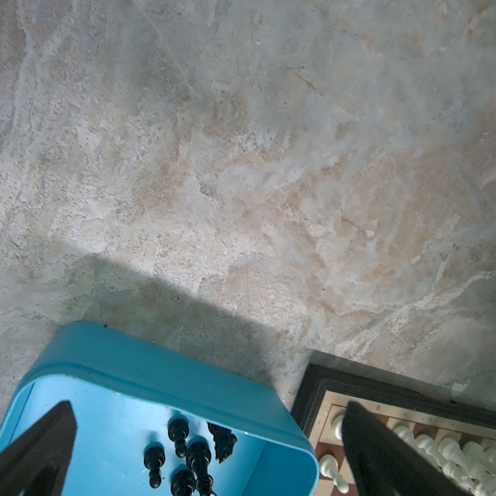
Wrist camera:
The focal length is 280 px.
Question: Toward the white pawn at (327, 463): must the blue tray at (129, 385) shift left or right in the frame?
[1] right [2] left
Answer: [1] right

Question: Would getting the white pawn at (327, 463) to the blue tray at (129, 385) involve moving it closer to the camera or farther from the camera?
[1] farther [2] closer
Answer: [2] closer

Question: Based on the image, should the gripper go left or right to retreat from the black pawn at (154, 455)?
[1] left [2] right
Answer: [2] right

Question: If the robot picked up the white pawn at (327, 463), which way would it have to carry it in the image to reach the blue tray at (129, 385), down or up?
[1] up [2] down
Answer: [1] up

